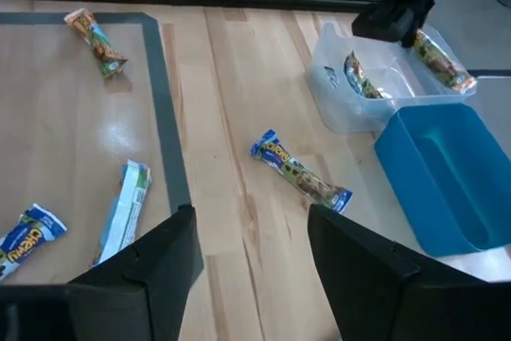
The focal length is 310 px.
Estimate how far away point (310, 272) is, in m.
0.336
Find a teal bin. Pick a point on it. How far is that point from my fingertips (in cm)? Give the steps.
Where the fingertips would meet: pixel (260, 222), depth ~ 10.9 cm
Teal bin: pixel (464, 193), depth ~ 42.2 cm
Ahead = object depth - fingertip depth = 42.2 - 10.9 = 31.3 cm
Right of the fingertips ~ 31.4 cm
Down from the fingertips ~ 1.5 cm
Total distance = sqrt(ahead**2 + right**2 + down**2) = sqrt(31.3**2 + 31.4**2 + 1.5**2) = 44.4 cm
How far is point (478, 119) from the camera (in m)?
0.403
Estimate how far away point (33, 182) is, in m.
0.331
